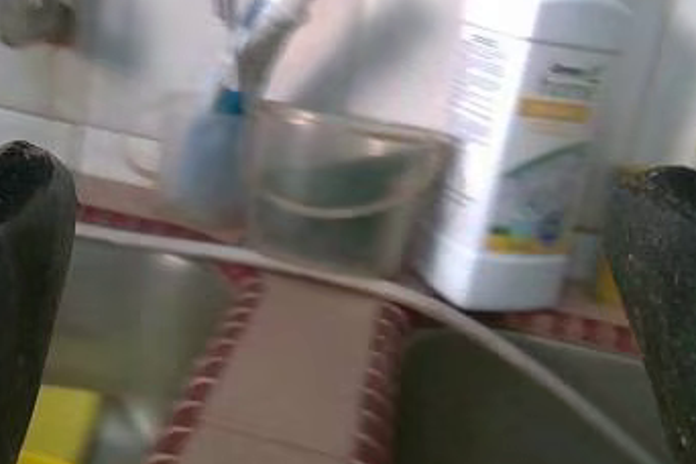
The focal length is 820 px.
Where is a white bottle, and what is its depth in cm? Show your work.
Pixel: (540, 25)
Edges: (453, 99), (593, 134)
Apparent span = √((593 − 453)² + (134 − 99)²) = 144 px
Physical span ≈ 8.2 cm
Distance from the camera = focal length × physical span ÷ apparent span = 820 × 8.2 ÷ 144 = 46.7 cm
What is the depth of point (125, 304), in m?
0.537
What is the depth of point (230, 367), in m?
0.383
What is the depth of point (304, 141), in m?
0.475
